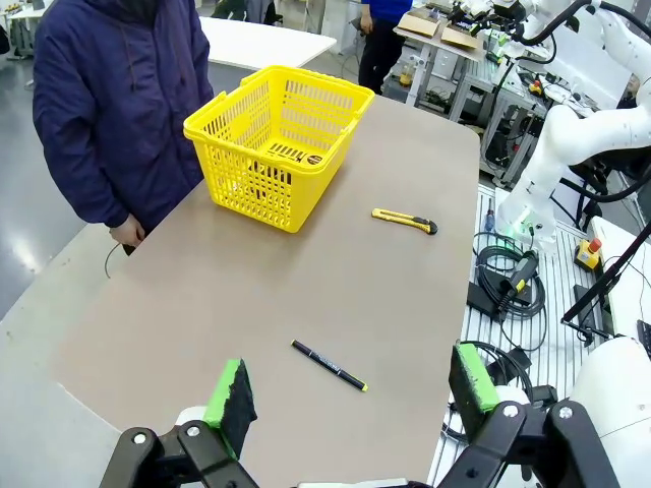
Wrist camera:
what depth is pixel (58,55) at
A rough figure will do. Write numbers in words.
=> Forty-seven centimetres
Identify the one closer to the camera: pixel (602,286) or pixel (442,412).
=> Pixel (442,412)
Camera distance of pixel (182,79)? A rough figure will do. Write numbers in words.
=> Seventy-two centimetres
